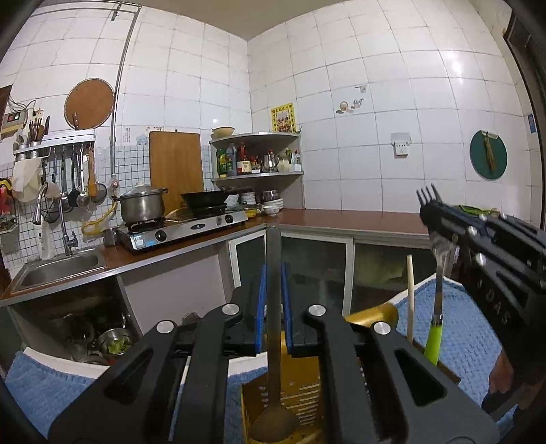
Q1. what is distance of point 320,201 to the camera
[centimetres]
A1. Maybe 169.0 centimetres.

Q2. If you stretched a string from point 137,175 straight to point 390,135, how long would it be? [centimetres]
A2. Around 174.3 centimetres.

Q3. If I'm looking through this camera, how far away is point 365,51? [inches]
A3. It's roughly 45.5 inches from the lens.

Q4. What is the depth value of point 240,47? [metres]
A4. Close to 1.738 metres.

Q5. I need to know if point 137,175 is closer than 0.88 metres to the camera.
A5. No

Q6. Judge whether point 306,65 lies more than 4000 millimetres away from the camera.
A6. No

